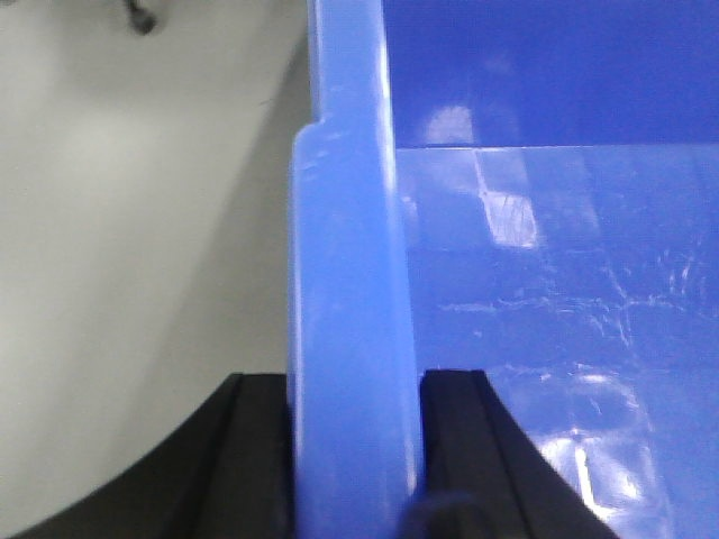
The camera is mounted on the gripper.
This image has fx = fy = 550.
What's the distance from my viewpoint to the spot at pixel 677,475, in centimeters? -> 25.9 centimeters
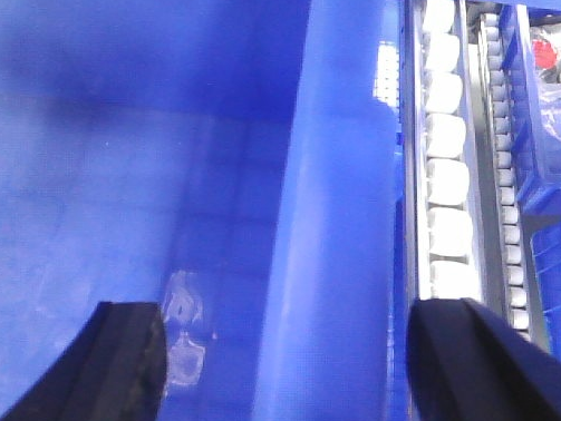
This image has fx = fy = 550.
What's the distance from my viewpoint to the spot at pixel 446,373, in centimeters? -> 9.3 centimeters
